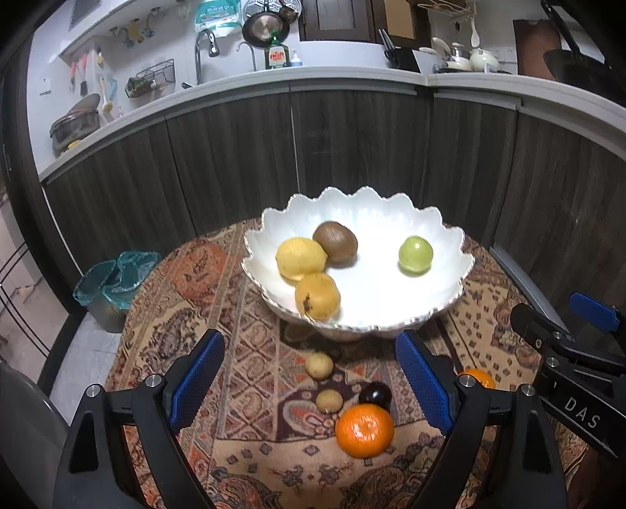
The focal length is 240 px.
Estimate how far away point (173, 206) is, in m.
0.757
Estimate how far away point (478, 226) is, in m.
0.503
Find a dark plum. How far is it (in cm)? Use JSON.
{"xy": [375, 394], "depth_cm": 17.9}
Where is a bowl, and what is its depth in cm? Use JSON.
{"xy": [450, 243], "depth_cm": 28.8}
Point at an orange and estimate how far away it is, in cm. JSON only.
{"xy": [365, 430], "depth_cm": 14.3}
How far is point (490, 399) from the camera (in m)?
0.055
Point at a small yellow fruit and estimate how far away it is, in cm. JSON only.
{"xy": [319, 365], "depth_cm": 20.7}
